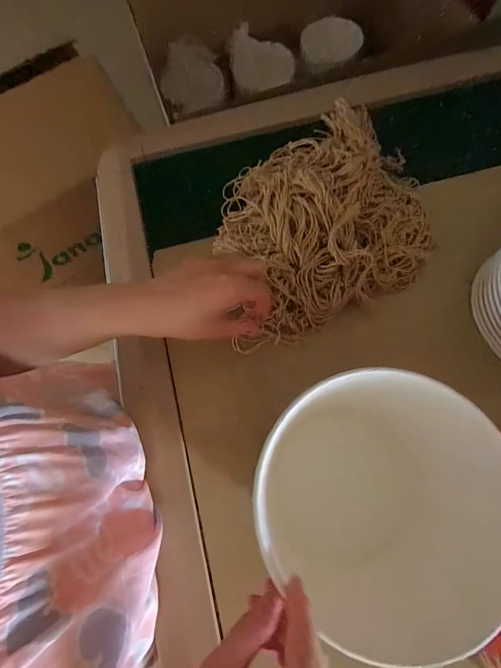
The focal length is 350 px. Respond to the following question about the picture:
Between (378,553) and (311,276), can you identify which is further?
(311,276)

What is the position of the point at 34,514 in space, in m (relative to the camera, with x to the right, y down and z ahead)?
(-0.133, 0.110, 0.217)

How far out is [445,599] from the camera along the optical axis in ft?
0.865

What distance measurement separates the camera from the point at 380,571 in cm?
28.8

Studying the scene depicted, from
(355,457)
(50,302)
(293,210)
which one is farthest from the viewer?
(293,210)

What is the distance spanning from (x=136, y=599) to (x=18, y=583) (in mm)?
97

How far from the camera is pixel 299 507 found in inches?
12.78

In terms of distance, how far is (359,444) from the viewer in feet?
1.090

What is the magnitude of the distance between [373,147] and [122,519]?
0.474 meters

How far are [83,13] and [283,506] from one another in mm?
468

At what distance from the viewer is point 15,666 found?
18.2 cm

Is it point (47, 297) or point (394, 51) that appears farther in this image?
point (394, 51)

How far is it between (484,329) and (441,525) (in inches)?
8.54

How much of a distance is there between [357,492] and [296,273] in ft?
0.707

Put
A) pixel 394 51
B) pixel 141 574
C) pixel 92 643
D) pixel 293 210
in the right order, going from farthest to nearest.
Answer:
1. pixel 394 51
2. pixel 293 210
3. pixel 141 574
4. pixel 92 643

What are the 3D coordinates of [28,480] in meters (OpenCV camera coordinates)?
(-0.137, 0.090, 0.218)

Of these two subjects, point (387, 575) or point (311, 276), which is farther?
point (311, 276)

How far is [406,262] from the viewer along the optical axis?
378 millimetres

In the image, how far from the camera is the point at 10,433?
0.719 feet

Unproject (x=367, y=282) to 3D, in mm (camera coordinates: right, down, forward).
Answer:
(125, -55, 377)

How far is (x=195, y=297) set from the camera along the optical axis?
28.7 cm

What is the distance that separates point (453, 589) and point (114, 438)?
29.3cm

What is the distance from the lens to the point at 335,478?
0.330m
